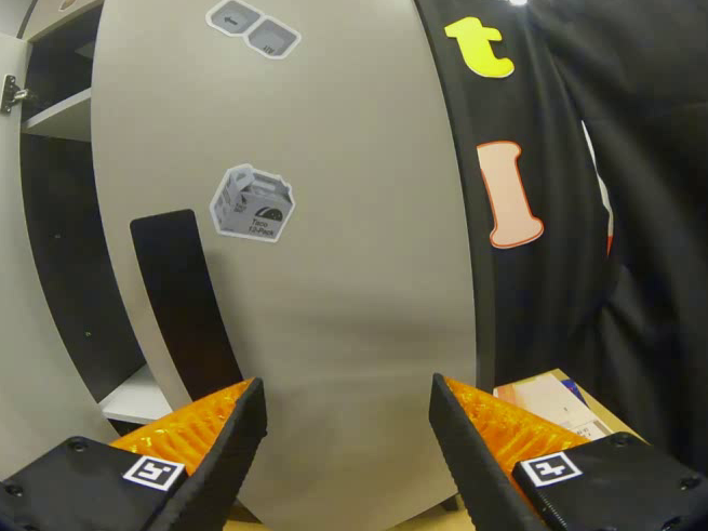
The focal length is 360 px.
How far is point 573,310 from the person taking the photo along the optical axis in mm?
884

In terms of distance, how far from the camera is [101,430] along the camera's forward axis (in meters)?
0.37

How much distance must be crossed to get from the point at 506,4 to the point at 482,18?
0.18 metres

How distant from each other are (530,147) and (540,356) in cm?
71.1

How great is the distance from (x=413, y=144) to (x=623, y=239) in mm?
923

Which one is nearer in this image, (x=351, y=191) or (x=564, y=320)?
(x=351, y=191)

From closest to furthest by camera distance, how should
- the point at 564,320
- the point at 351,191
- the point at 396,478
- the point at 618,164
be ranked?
the point at 351,191 → the point at 396,478 → the point at 618,164 → the point at 564,320

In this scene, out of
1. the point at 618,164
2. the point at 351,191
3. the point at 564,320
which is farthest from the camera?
the point at 564,320

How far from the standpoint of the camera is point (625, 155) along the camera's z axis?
2.219 ft

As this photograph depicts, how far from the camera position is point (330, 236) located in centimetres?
23.7

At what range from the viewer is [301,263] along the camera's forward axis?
0.24 m

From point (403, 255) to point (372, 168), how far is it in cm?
7.6

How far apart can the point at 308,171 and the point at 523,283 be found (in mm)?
850

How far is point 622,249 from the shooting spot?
78.9 cm

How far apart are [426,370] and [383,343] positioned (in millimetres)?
53

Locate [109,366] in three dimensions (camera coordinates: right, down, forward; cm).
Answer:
(-40.7, 20.4, 45.3)

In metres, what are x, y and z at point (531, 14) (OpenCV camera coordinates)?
(0.637, -0.965, 0.769)

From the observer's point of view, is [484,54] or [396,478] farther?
[484,54]

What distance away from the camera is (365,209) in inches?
9.36

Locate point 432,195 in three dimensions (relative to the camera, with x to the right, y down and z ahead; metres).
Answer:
(0.059, -0.058, 0.245)

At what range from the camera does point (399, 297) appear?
25.8 centimetres

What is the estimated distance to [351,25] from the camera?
205 millimetres

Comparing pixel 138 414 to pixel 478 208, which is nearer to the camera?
pixel 478 208
